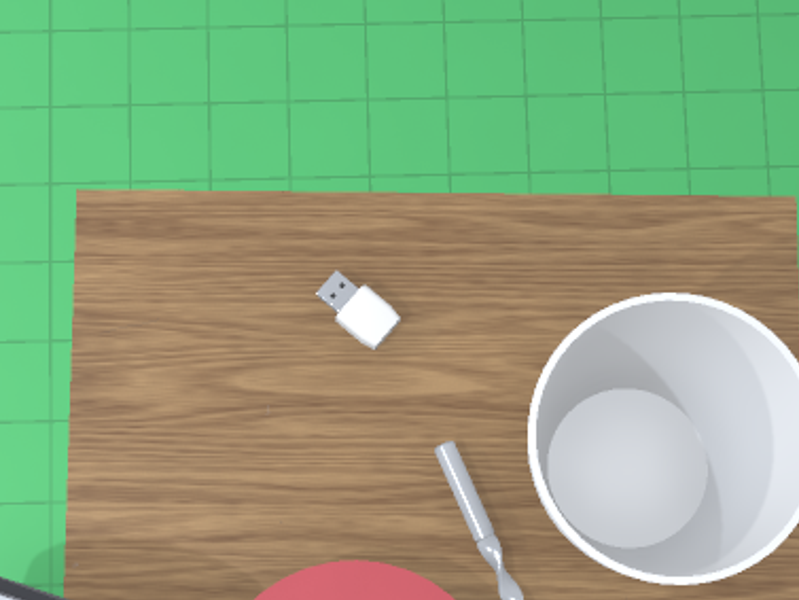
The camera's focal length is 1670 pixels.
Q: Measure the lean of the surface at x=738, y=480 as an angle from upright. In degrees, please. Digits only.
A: 11
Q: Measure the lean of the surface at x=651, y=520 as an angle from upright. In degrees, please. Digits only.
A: 90
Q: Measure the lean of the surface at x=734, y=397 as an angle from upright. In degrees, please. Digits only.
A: 11
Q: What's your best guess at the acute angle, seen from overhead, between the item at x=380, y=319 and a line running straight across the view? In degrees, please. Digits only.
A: 40
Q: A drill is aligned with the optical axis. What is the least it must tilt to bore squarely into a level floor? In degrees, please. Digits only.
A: 13
